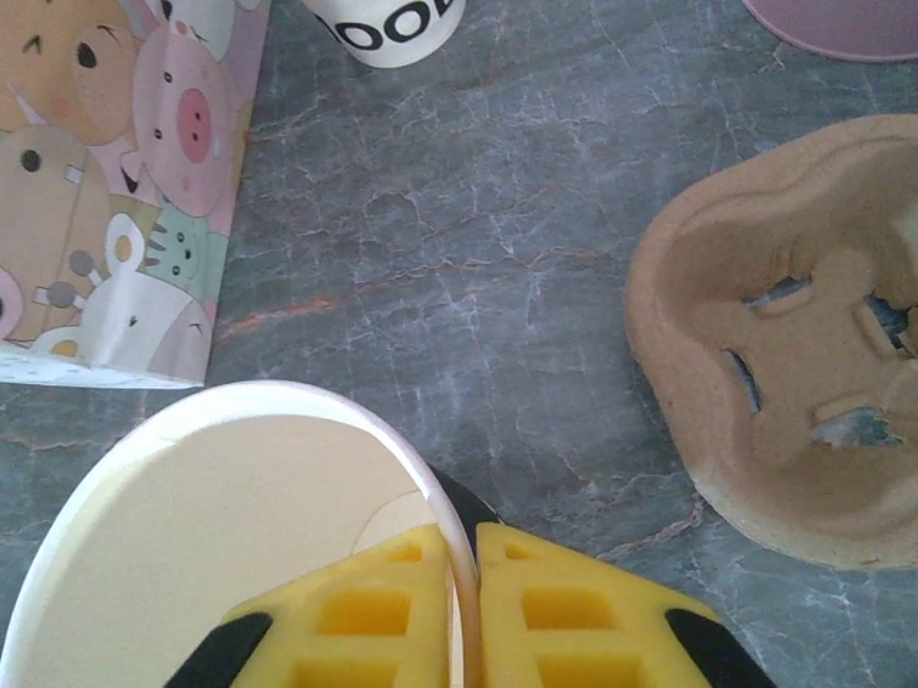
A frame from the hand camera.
Is the moulded pulp carrier at (789, 359) closer to the image's right edge than to its left edge?
(A) yes
(B) no
(A) yes

If the box drawn around the cup at (215, 531) is expanded until it covers the moulded pulp carrier at (789, 359) too, which vertical edge of the box stays where it was, the right or left one?
(A) right
(B) left
(B) left

Where should a robot be, left or right of the cup at (215, 531), to pull it away from the side edge of the picture it's nearest?
(A) right
(B) left
(A) right

